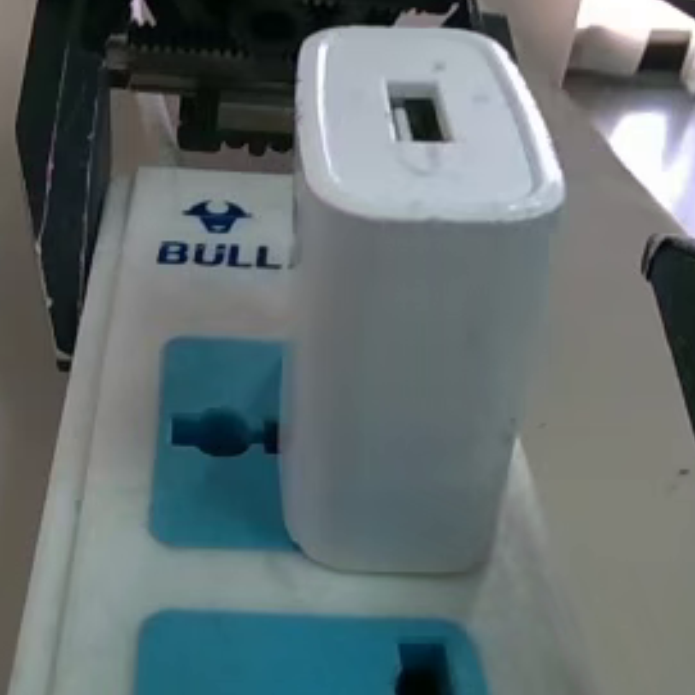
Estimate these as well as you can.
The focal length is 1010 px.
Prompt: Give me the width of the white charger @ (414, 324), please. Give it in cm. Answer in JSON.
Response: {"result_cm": 2.3}

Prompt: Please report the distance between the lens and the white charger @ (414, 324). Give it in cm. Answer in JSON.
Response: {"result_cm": 9.3}

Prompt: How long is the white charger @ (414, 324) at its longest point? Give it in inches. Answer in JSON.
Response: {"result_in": 2.4}

